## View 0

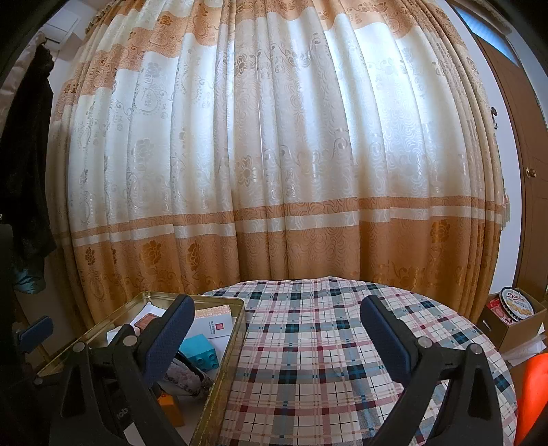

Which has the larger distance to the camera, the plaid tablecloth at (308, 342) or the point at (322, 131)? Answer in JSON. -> {"answer": "point at (322, 131)"}
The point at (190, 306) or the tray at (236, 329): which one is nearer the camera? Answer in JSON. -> {"answer": "point at (190, 306)"}
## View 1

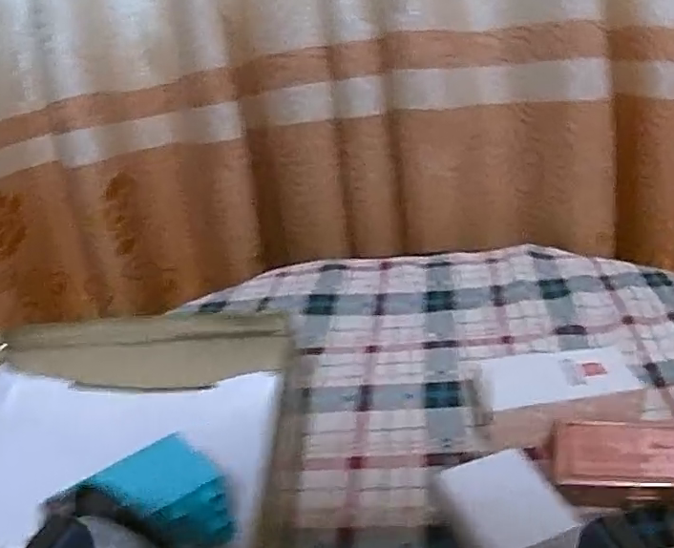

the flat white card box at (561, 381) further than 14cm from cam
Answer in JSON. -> {"answer": true}
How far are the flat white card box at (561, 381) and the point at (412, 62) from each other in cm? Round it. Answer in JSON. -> {"answer_cm": 30}
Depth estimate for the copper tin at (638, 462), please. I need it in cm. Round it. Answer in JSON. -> {"answer_cm": 21}
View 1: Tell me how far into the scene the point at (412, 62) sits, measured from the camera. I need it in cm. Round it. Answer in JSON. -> {"answer_cm": 45}
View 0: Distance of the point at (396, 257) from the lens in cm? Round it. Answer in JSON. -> {"answer_cm": 57}
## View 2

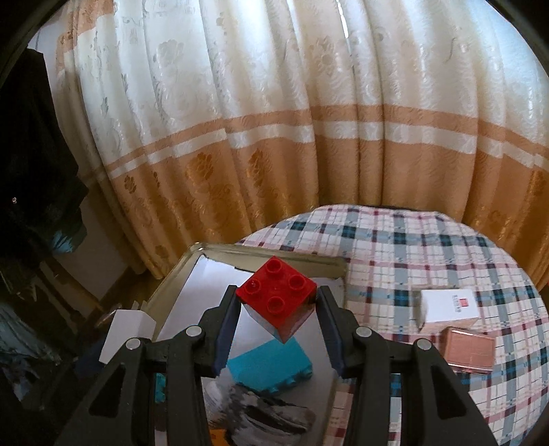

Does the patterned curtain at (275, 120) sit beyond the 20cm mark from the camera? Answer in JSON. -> {"answer": true}
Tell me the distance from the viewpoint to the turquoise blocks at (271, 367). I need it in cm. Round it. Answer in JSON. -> {"answer_cm": 15}
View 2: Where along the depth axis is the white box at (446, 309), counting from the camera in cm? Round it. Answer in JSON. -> {"answer_cm": 16}
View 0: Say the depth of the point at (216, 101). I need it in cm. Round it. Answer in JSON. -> {"answer_cm": 48}
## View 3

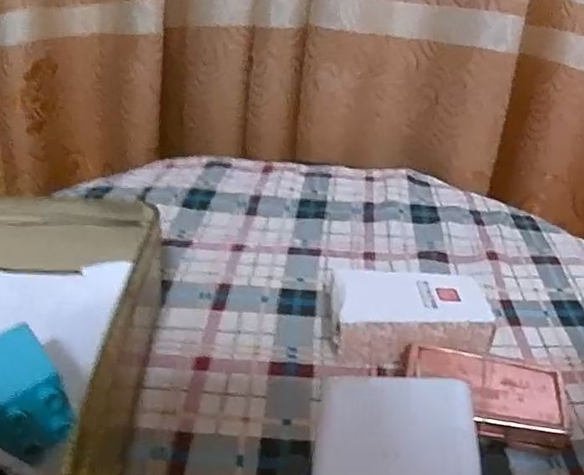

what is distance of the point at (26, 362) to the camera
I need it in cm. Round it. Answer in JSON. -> {"answer_cm": 17}
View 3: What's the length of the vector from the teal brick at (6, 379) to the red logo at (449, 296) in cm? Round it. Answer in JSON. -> {"answer_cm": 20}
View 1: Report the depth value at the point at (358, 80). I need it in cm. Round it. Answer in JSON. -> {"answer_cm": 47}
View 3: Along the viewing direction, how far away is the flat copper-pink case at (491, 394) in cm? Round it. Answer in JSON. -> {"answer_cm": 19}
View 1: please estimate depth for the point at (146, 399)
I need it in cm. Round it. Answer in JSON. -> {"answer_cm": 31}
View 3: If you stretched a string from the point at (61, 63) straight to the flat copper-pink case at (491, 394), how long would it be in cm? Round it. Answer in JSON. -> {"answer_cm": 51}
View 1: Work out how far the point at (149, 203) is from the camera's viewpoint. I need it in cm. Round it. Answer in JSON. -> {"answer_cm": 58}
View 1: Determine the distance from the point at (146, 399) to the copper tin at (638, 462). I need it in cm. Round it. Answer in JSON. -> {"answer_cm": 25}
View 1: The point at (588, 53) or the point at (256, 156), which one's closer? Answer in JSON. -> {"answer": "point at (588, 53)"}
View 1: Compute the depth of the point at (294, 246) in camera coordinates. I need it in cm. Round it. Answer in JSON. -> {"answer_cm": 55}
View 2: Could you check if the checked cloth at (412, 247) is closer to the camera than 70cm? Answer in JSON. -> {"answer": true}
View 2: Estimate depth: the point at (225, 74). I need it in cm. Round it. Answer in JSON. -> {"answer_cm": 30}
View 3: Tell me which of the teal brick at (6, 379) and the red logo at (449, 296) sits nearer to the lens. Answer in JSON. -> {"answer": "teal brick"}
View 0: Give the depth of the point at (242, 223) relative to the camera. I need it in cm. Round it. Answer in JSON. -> {"answer_cm": 56}
